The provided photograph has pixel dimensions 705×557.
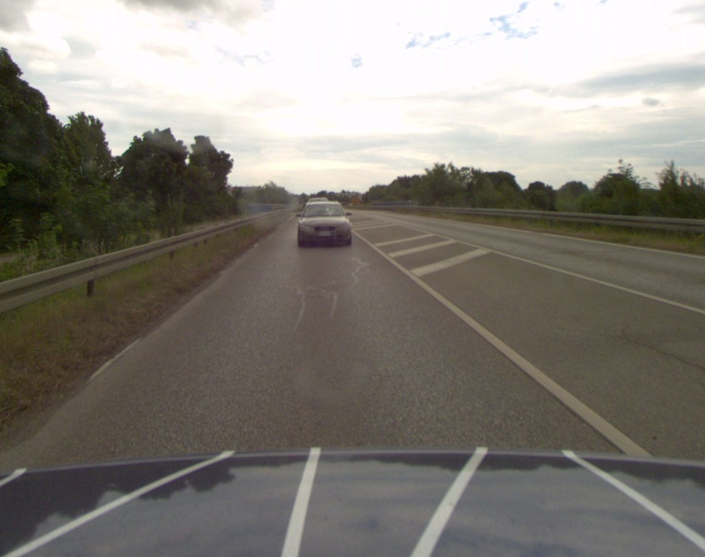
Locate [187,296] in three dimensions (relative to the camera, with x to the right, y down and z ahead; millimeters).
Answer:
(-2806, 298, 8256)

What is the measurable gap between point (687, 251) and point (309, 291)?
384 inches

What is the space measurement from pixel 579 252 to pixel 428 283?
6.02 meters

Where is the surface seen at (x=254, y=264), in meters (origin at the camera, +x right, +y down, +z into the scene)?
(-2.53, -0.37, 12.45)

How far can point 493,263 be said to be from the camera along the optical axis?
11.9m

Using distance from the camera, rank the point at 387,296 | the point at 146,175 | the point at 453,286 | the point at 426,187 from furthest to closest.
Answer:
the point at 426,187 > the point at 146,175 > the point at 453,286 > the point at 387,296

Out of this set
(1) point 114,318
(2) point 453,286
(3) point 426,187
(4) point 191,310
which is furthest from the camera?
(3) point 426,187

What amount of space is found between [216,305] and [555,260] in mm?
8151

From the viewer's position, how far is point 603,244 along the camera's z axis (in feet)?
49.9

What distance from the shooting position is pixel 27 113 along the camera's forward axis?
12.5 meters

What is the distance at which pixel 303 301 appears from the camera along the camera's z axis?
314 inches

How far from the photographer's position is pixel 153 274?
9.41 metres

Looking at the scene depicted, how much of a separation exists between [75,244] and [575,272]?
429 inches

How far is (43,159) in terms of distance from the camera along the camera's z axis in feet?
43.5

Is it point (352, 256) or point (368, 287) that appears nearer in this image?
point (368, 287)

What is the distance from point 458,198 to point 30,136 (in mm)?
37571

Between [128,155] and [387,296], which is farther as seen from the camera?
[128,155]

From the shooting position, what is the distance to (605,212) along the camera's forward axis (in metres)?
19.7

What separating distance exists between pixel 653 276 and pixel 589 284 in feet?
5.06

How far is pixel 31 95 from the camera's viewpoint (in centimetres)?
1314

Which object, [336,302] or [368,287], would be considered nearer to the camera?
[336,302]

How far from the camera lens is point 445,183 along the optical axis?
4849 cm

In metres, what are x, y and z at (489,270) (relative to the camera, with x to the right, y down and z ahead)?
(2.89, -0.22, 10.85)
